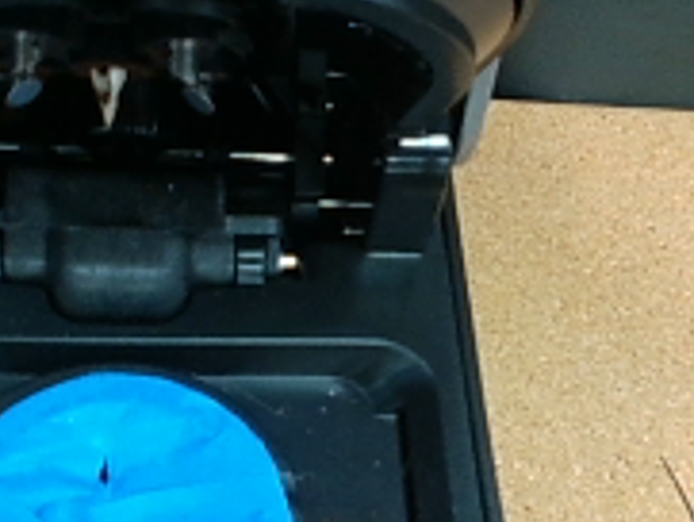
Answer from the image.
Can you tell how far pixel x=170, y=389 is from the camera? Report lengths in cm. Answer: Approx. 18.5 centimeters
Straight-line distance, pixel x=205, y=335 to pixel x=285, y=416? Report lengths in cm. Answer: Approx. 1.9 centimeters
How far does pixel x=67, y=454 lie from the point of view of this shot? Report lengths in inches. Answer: Approx. 7.0 inches
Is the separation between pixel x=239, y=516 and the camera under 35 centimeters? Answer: Yep
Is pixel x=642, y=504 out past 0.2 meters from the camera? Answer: Yep
